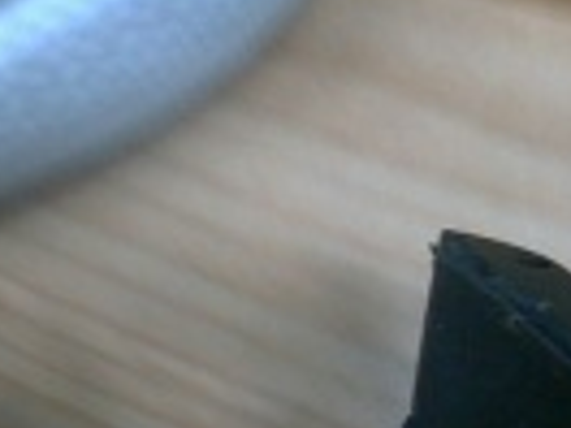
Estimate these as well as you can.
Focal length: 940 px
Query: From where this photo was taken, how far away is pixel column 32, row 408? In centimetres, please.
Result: 11.5
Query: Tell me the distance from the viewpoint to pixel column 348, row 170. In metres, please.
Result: 0.144
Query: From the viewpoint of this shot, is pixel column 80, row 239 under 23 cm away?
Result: yes
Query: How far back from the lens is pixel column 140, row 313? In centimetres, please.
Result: 12.5
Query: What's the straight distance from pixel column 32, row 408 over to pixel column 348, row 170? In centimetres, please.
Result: 5.9
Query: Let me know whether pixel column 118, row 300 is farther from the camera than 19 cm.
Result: no
